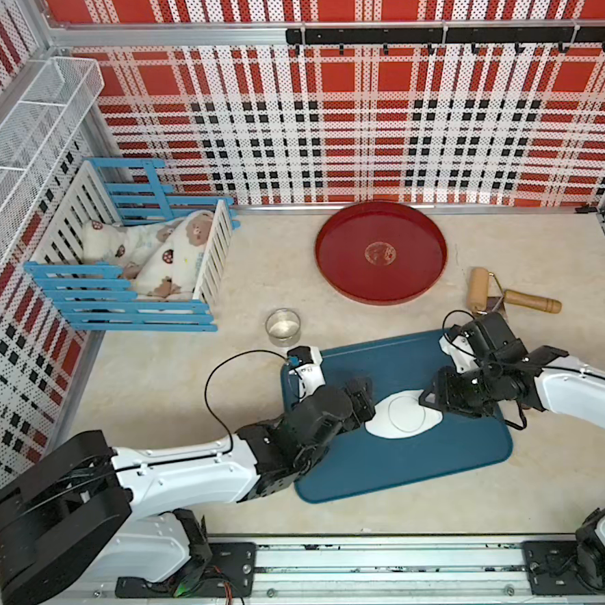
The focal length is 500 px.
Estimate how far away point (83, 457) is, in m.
0.456
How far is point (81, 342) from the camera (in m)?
1.054
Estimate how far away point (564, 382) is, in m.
0.600
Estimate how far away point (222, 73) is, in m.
1.003
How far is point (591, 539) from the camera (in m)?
0.659
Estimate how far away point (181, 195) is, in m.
1.270
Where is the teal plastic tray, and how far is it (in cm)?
(287, 374), 94.7 cm
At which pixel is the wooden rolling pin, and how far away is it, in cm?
(486, 295), 105.2 cm
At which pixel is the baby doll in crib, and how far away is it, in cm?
(161, 259), 105.5 cm
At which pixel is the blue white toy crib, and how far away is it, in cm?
(111, 250), 105.9 cm
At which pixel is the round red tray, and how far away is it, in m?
(389, 253), 1.143 m
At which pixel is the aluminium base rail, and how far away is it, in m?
(572, 587), 0.731 m
